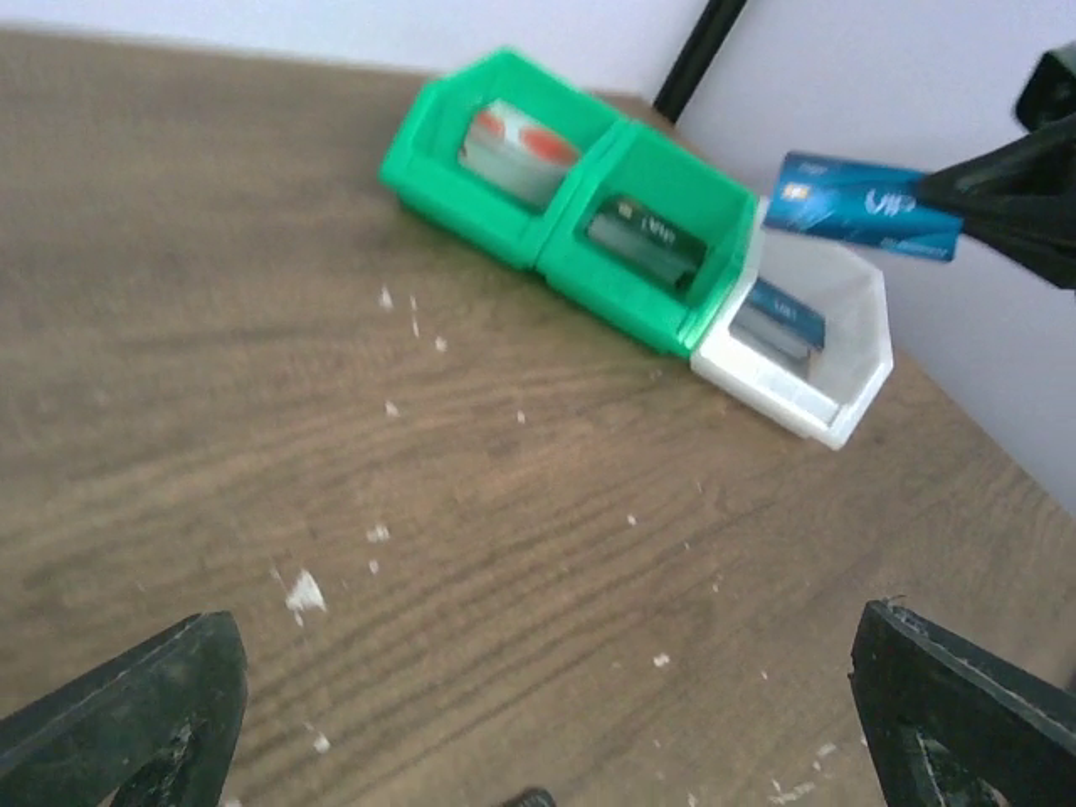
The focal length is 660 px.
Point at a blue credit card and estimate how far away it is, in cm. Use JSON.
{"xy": [828, 197], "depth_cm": 31.5}
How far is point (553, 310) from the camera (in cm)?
46.3
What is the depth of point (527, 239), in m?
0.434
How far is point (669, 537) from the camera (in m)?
0.371
